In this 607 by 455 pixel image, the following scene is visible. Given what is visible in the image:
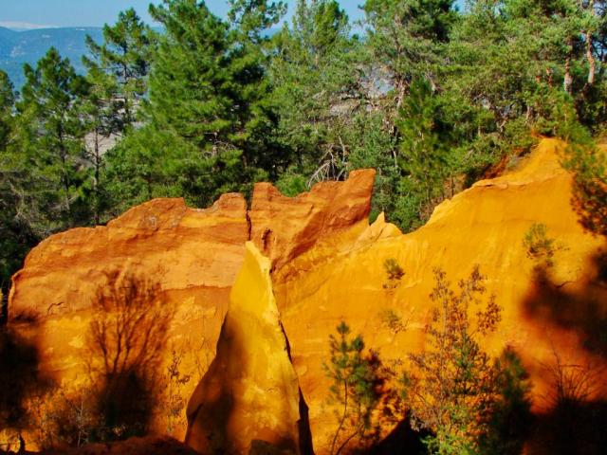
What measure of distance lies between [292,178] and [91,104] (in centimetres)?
1609

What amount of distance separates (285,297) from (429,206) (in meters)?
7.89

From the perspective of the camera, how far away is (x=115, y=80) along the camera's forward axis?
34.3 metres

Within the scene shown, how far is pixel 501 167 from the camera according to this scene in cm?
1552

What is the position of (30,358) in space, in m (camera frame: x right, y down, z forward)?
(-6.24, 3.01, 12.14)

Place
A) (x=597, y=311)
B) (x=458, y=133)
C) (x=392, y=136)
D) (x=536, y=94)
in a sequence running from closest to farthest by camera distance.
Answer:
(x=597, y=311)
(x=536, y=94)
(x=458, y=133)
(x=392, y=136)

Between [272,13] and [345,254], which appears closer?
[345,254]

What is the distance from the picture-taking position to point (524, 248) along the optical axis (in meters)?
11.2

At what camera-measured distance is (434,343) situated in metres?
11.0

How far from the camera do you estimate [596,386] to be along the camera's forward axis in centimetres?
991

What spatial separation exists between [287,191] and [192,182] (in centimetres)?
492

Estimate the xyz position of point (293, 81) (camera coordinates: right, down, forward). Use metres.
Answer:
(-0.54, -7.91, 28.62)

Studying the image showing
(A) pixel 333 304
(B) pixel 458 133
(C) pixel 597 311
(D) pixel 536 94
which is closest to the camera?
(C) pixel 597 311

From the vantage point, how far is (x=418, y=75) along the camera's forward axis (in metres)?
24.4

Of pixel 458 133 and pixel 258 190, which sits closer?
pixel 258 190

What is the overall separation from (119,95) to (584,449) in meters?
33.9

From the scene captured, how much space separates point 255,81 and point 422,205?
33.3ft

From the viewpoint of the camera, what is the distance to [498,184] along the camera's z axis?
446 inches

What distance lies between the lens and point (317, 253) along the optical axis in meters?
13.6

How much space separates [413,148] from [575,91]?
17.9ft

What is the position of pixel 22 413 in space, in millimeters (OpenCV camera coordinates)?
(-6262, 4150, 11812)

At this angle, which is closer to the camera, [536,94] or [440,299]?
[440,299]

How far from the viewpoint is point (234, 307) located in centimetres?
861
